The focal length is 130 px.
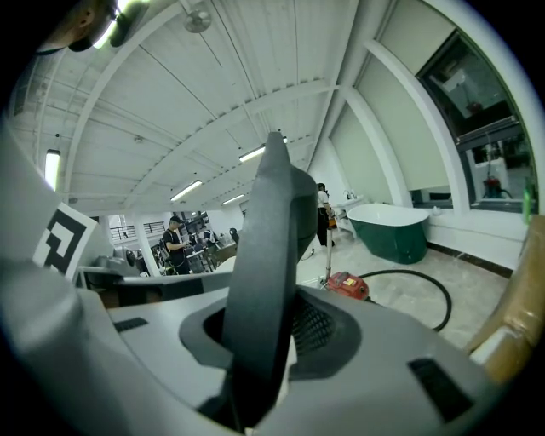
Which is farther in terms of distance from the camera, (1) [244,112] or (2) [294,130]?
(2) [294,130]

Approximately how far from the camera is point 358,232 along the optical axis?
1.70 m

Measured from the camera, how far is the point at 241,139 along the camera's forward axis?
8.287 ft

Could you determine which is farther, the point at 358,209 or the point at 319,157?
the point at 319,157

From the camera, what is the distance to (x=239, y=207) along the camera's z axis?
5.38 meters

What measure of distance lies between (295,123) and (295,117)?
0.827 ft

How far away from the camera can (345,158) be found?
2.73m

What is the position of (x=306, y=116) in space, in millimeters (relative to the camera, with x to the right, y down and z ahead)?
(740, -2345, 2399)

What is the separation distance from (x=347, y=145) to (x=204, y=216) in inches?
225.93

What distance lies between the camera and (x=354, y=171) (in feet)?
8.40

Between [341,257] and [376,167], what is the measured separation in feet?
5.64

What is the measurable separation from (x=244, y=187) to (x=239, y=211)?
3.409 feet

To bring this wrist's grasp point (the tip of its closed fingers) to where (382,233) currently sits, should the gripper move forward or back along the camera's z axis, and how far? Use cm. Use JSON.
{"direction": "forward", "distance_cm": 113.7}

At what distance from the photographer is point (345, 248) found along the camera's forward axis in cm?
222.2

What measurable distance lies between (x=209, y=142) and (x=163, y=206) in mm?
3411

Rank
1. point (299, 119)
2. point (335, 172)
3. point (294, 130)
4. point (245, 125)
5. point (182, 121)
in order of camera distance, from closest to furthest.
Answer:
point (182, 121)
point (245, 125)
point (299, 119)
point (294, 130)
point (335, 172)

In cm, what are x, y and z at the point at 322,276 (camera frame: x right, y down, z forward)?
(69.7, 81.0, 168.0)

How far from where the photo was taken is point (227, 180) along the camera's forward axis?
4.40m

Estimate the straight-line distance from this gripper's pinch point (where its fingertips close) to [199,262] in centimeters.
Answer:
564.8

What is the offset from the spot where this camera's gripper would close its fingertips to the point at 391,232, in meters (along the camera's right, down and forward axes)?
(1.307, 0.093, 1.012)

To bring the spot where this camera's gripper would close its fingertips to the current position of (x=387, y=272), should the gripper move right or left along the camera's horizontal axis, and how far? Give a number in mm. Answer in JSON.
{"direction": "right", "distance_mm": 1296}

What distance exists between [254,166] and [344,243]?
11.624 feet

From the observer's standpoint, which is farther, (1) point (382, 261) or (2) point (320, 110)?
(2) point (320, 110)

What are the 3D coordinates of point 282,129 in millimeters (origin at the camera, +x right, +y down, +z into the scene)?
(209, -2141, 2656)

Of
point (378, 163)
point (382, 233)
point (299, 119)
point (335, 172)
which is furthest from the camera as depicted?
point (335, 172)

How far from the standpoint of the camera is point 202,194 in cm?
451.8

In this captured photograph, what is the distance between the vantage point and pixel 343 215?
8.603 ft
